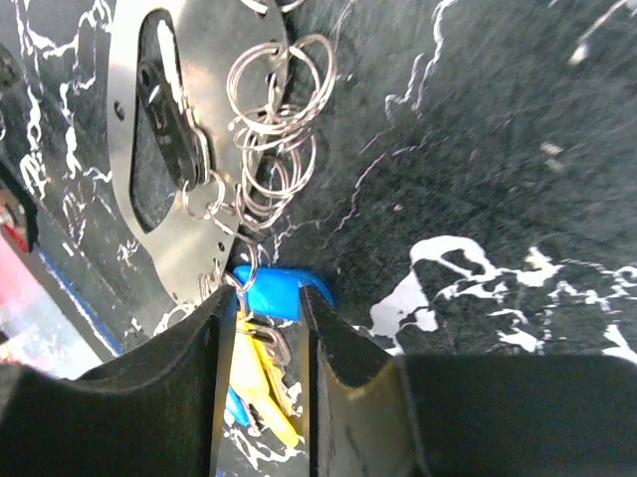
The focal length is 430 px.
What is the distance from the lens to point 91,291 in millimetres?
302

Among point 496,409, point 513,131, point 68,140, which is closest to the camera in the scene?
point 496,409

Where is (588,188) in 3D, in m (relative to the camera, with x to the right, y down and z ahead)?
(0.054, -0.010, 0.090)

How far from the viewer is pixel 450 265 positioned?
116mm

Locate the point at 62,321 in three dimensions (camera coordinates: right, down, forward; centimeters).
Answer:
(-23.9, 7.7, 38.3)

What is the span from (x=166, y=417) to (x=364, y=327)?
0.308ft

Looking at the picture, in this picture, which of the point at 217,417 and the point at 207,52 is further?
the point at 207,52

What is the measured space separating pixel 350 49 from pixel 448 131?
0.031 metres

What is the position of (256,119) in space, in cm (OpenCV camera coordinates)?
(-1.9, -3.6, 13.1)

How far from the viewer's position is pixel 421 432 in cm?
3.1

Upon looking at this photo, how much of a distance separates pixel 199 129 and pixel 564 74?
4.31 inches

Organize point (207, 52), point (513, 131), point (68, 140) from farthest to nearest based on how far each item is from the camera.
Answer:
point (68, 140) > point (207, 52) > point (513, 131)

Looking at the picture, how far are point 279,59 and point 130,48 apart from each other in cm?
6.9

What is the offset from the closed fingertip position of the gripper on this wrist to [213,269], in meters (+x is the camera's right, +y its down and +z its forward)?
(-0.026, -0.006, 0.032)

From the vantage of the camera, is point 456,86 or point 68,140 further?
point 68,140

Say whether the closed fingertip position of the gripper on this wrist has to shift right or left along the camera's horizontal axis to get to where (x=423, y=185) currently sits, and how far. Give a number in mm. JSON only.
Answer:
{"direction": "right", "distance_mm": 45}

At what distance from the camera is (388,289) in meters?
0.132

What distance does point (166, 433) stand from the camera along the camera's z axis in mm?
60

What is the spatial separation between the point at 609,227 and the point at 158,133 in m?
0.145

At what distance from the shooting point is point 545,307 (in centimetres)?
10.6

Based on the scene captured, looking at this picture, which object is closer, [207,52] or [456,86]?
[456,86]

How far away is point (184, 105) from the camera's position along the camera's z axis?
0.483 feet

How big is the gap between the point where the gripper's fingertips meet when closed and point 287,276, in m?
0.010

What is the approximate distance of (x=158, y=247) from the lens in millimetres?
204

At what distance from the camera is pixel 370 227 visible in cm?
12.6

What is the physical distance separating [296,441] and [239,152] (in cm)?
14.8

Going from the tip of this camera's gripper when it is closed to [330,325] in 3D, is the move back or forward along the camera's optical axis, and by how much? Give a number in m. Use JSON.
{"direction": "back", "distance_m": 0.046}
